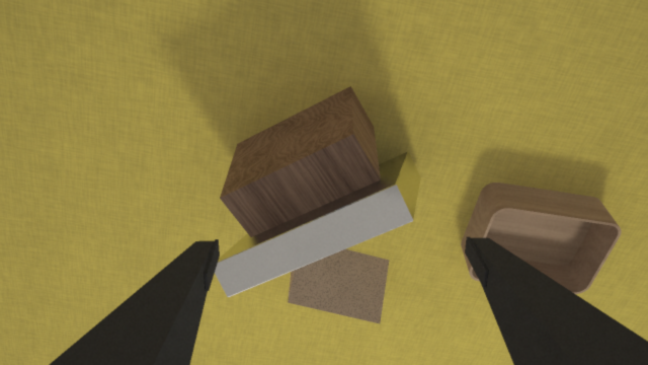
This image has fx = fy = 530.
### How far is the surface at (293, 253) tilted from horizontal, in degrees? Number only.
23

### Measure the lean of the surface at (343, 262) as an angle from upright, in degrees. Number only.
35

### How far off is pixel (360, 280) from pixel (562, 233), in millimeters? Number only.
159

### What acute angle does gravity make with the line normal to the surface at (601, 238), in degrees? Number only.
90

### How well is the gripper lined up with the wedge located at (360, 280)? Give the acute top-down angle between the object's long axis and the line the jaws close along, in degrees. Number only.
17

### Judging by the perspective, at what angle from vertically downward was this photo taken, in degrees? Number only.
33

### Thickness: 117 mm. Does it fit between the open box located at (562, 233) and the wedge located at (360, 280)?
no

